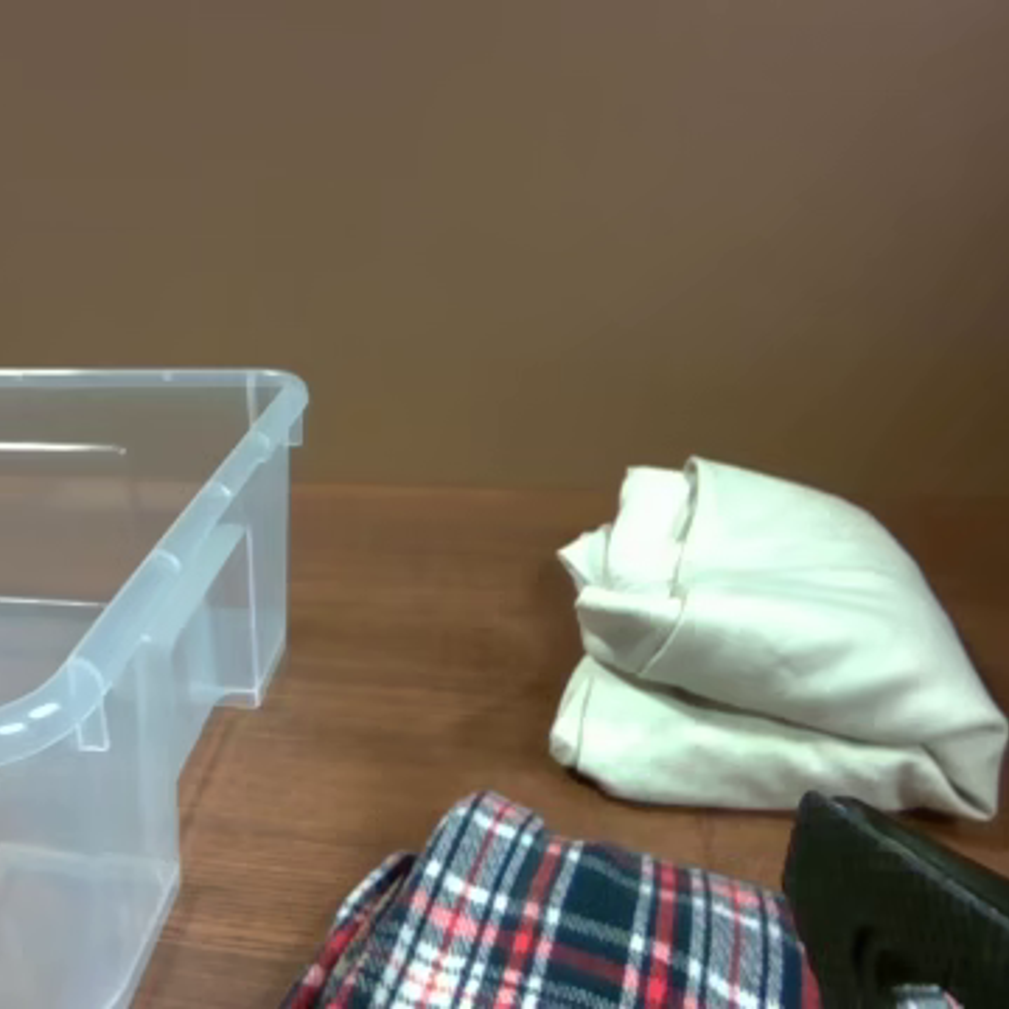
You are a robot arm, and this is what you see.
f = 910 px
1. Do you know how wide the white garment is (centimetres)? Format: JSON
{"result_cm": 13.9}
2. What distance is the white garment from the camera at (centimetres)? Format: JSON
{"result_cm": 32.8}
